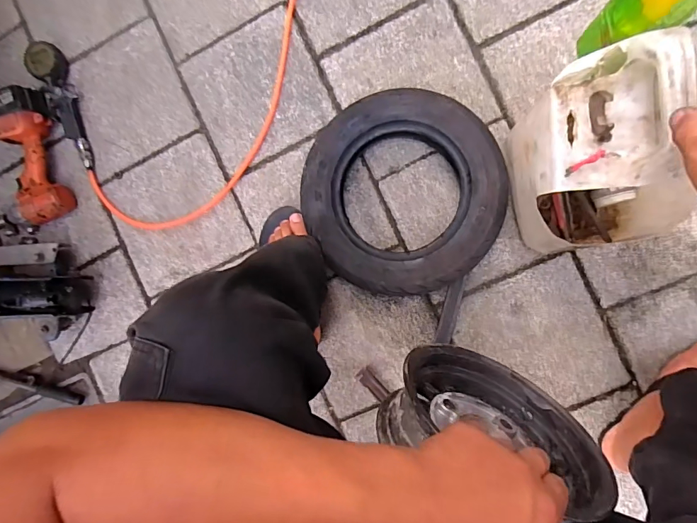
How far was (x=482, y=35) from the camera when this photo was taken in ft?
2.418

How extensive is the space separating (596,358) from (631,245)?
7.77 inches

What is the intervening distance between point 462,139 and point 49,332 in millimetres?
822

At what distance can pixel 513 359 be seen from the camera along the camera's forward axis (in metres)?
0.755

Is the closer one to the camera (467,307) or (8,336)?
(467,307)

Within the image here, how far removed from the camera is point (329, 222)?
2.310 ft

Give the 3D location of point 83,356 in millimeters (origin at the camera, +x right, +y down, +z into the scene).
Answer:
(-541, 194, 849)

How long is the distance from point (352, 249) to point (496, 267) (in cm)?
26.1

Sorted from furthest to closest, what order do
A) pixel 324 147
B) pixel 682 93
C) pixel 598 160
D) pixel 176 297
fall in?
pixel 324 147, pixel 598 160, pixel 682 93, pixel 176 297

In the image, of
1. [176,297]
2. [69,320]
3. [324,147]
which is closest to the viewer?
[176,297]

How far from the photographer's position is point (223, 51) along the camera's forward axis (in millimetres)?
782

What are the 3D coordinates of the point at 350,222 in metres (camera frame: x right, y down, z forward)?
(0.004, -0.071, 0.773)

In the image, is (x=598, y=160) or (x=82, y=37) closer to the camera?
(x=598, y=160)

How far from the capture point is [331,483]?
252 mm

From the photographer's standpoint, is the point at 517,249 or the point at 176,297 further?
the point at 517,249

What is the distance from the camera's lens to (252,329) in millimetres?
314

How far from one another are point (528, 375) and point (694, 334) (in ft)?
0.878

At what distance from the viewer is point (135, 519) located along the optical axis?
219 millimetres

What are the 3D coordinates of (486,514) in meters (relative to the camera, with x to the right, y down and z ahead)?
(0.087, 0.160, 0.272)

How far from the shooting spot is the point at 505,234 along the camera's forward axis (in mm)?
745

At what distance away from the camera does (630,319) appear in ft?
2.388

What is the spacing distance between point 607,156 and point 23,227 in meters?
0.986

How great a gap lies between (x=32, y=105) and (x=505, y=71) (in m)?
0.858
